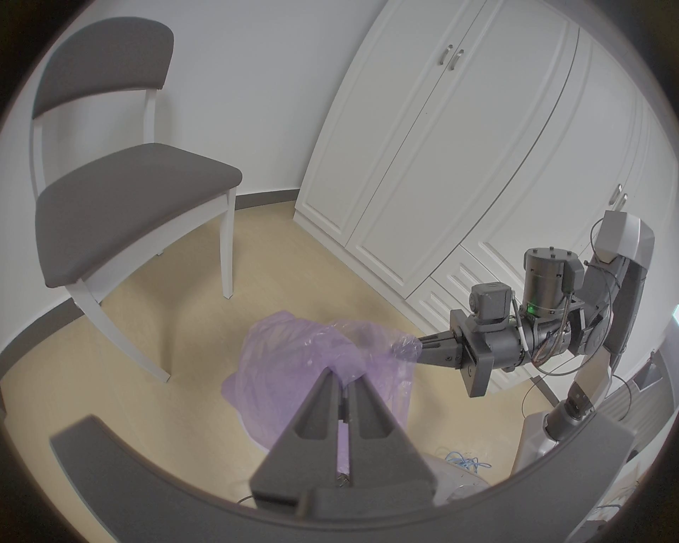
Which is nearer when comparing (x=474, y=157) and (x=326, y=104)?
(x=474, y=157)

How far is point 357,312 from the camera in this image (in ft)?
2.594

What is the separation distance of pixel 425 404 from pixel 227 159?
4.471ft

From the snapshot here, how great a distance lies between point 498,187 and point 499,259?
26.1 centimetres

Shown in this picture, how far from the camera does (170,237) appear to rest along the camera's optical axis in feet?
0.768

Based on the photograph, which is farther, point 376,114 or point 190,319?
point 376,114

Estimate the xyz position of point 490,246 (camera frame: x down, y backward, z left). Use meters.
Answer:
(-0.098, -0.554, -0.564)

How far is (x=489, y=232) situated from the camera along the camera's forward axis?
0.540 metres

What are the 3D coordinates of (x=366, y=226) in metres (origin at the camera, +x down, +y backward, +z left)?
(-0.216, -0.824, -0.130)

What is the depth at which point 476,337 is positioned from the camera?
0.495 feet

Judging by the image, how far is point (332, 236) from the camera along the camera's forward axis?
95.4 centimetres

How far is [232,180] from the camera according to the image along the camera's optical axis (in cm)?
30.1

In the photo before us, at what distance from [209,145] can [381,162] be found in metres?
0.733

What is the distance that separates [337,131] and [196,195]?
2.434 ft

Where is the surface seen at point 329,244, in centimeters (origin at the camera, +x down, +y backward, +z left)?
(-15.6, -100.7, 5.2)

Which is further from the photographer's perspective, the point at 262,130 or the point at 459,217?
the point at 262,130

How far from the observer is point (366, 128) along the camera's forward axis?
2.087 feet

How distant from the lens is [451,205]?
0.587 m

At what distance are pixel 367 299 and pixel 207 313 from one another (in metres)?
0.674

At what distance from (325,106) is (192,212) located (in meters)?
1.065

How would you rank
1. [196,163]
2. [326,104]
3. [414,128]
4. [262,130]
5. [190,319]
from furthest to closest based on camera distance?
[326,104] > [262,130] > [414,128] > [190,319] > [196,163]

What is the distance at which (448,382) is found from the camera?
69.4 centimetres

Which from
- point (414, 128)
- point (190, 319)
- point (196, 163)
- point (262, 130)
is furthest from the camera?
point (262, 130)
